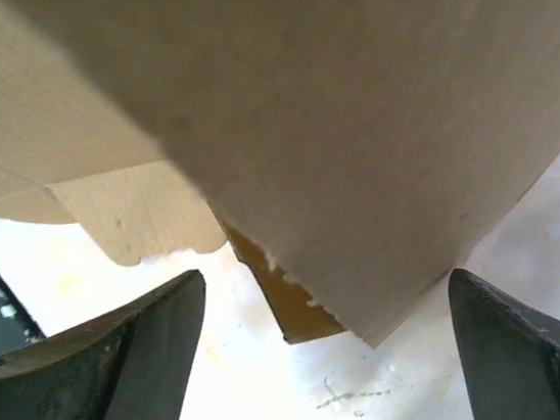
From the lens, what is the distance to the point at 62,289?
0.26m

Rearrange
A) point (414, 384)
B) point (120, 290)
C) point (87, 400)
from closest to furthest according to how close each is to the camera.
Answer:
point (87, 400) < point (414, 384) < point (120, 290)

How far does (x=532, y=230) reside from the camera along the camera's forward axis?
0.15 m

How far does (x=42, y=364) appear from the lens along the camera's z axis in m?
0.07

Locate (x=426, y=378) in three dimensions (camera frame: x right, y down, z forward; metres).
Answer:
(0.057, 0.065, 0.164)

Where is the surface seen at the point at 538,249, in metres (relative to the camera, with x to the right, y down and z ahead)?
(0.095, 0.015, 0.152)

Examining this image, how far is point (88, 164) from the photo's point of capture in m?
0.19

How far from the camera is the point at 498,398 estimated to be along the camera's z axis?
0.319ft

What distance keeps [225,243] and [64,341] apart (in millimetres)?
126

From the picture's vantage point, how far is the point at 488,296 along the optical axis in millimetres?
105

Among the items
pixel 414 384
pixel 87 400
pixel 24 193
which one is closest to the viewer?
pixel 87 400

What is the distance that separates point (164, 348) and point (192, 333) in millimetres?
23

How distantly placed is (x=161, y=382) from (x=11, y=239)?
21.3 centimetres

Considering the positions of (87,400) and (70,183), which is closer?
(87,400)

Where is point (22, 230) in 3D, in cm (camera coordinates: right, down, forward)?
(-14.9, 1.2, 27.9)

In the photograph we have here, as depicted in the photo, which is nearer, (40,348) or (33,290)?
(40,348)

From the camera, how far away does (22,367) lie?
7.1cm

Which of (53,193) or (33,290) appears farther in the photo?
(33,290)

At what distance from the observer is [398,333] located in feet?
0.56

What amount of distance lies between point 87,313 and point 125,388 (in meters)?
0.17

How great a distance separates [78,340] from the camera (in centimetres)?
8.8

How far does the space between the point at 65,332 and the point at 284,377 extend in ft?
0.38
